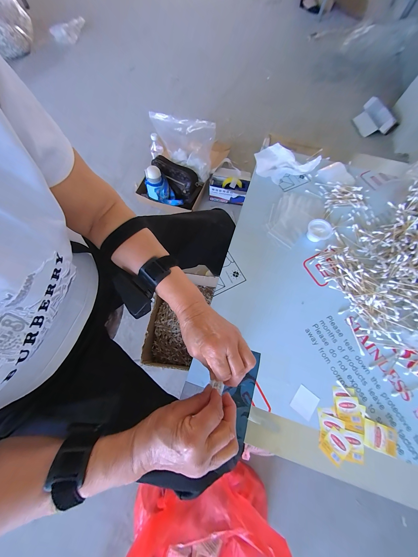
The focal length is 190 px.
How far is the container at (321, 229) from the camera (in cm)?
45.4
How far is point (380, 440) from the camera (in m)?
0.32
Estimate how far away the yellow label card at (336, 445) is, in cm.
32.2
